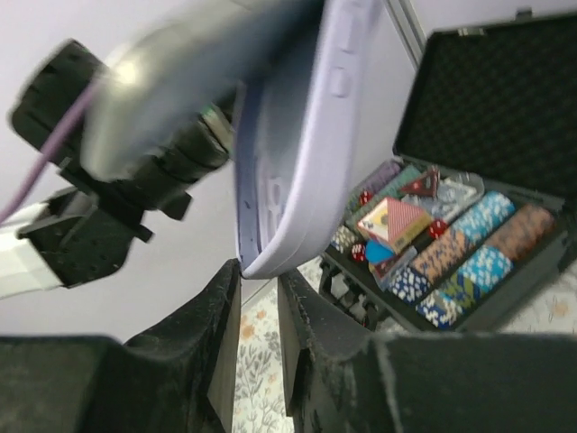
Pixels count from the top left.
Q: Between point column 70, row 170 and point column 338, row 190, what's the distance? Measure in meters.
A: Just about 0.222 m.
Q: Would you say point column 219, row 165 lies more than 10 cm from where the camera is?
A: yes
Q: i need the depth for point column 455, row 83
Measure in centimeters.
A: Somewhere near 61.9 cm.
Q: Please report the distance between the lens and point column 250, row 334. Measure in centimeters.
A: 65.9 cm or so.
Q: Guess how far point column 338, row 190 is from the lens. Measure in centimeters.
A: Roughly 9.6 cm.
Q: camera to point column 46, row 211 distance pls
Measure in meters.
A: 0.282 m or so.
